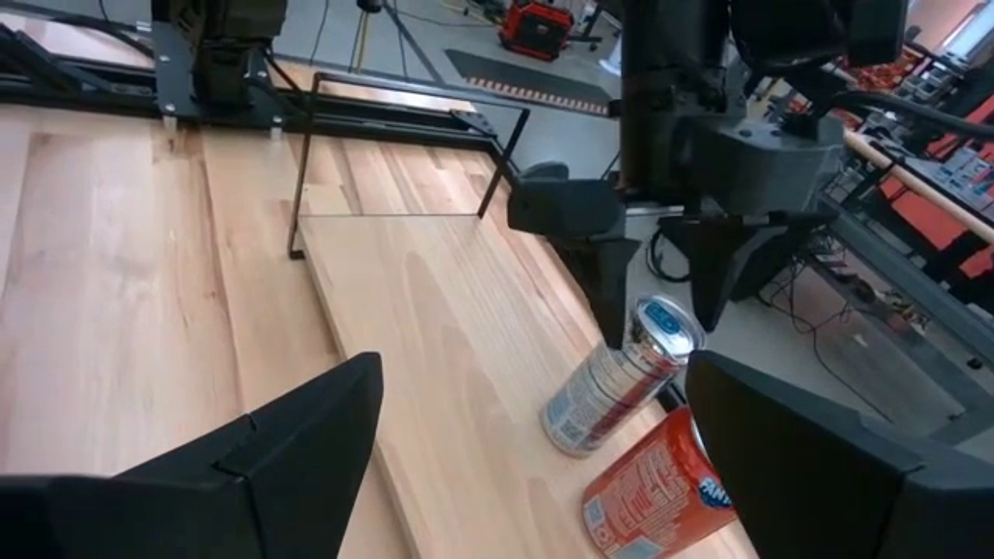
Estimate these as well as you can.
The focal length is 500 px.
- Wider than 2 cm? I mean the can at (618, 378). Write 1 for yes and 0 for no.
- 1
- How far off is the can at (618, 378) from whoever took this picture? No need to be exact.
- Looks like 33 cm.
